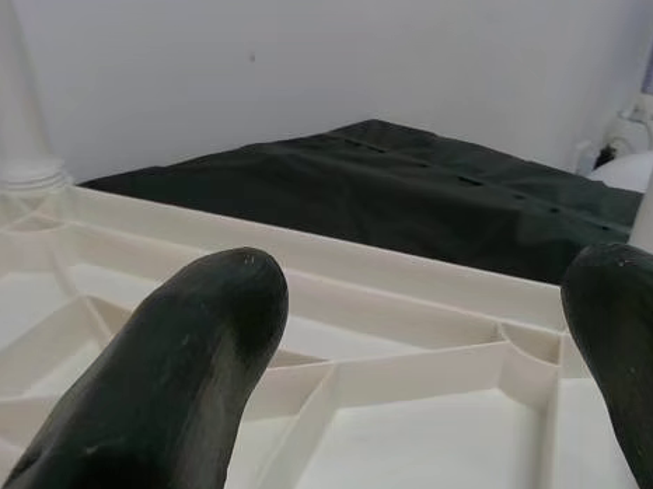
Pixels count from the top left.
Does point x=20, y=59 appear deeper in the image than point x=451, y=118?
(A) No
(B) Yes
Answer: (A)
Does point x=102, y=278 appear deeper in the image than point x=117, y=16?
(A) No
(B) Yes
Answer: (A)
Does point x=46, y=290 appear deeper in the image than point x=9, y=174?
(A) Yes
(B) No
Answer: (B)
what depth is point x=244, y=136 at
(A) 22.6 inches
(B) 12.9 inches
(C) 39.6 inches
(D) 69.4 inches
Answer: (A)
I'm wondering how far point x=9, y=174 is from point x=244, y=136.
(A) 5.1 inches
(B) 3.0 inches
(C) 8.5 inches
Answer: (C)
